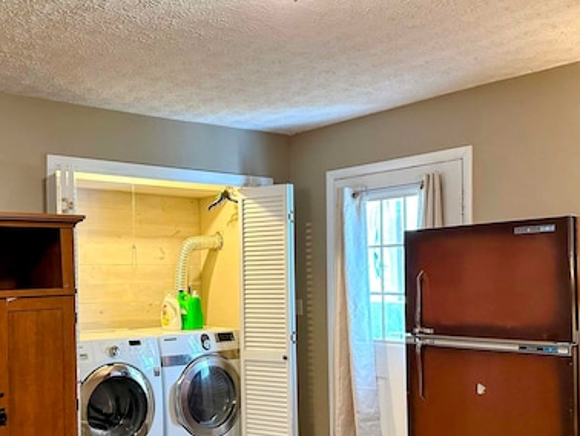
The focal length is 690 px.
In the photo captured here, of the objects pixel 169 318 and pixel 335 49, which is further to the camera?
pixel 169 318

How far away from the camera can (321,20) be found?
8.97 feet

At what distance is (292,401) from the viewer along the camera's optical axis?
432cm

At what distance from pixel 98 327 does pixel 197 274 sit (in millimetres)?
917

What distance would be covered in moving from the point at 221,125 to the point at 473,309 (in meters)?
2.12

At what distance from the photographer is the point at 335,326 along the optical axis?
4338 millimetres

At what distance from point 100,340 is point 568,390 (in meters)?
2.56

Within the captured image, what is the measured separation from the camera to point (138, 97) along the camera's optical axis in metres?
3.71

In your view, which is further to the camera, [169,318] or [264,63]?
[169,318]

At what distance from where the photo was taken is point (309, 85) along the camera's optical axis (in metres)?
3.61

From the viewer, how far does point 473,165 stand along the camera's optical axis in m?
3.80

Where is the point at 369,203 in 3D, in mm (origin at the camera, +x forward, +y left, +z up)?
(4279, -471, 83)

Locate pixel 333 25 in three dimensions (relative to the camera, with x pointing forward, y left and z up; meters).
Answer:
(2.79, -0.16, 0.75)

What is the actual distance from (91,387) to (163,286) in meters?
1.32

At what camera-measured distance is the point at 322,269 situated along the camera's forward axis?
453cm

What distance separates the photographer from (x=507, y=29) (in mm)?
2959

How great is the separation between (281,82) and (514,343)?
1657 mm

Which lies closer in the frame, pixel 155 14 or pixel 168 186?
pixel 155 14

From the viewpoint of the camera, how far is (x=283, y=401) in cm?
433

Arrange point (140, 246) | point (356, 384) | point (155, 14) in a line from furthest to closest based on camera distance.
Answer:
point (140, 246)
point (356, 384)
point (155, 14)

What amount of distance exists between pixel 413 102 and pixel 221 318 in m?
2.13

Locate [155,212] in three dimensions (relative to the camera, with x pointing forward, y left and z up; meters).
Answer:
(5.10, 1.01, 0.04)

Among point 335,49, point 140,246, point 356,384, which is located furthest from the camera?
point 140,246
